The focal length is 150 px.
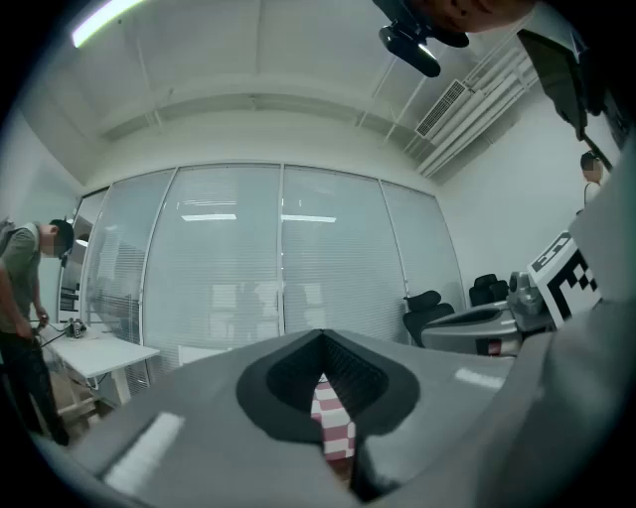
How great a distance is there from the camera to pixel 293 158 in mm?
1380

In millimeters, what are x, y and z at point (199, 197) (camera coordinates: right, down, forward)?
(-1020, -487, 1016)

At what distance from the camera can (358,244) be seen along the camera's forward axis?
124.6 centimetres

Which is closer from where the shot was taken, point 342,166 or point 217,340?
point 217,340

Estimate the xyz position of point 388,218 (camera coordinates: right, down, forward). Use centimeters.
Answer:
(68.8, -37.4, 142.6)

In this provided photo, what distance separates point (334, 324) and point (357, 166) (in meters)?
1.68

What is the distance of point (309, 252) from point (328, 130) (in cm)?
180.0

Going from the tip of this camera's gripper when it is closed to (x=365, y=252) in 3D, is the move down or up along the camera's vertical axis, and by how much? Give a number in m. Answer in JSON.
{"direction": "up", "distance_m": 0.078}

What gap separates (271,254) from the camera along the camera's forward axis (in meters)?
1.05

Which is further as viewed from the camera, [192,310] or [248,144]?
[248,144]

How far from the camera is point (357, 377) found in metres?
0.07

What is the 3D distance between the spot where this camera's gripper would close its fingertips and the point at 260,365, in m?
0.06

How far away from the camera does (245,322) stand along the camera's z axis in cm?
87.2

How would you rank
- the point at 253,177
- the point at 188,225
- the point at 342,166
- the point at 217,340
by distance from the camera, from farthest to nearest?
the point at 342,166, the point at 253,177, the point at 188,225, the point at 217,340

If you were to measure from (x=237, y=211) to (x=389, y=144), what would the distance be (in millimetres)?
2495

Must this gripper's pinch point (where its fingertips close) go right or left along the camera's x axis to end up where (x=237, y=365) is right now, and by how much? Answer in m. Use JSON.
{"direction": "left", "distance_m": 0.046}

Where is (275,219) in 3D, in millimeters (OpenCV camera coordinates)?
(-349, -280, 1130)

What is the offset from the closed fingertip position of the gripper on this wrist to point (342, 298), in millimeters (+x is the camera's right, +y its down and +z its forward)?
(155, 264, 970)

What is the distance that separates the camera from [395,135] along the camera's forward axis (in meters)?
2.08

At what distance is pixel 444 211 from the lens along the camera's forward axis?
178.0cm

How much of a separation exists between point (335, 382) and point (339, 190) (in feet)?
4.91

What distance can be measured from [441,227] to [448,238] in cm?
17.7

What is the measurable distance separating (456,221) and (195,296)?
291.7cm

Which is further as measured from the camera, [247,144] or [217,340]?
[247,144]

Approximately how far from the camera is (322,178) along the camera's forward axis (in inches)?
54.31

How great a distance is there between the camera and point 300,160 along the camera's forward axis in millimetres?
1391

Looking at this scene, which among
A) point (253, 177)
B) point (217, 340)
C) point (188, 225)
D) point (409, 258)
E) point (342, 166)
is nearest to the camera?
point (217, 340)
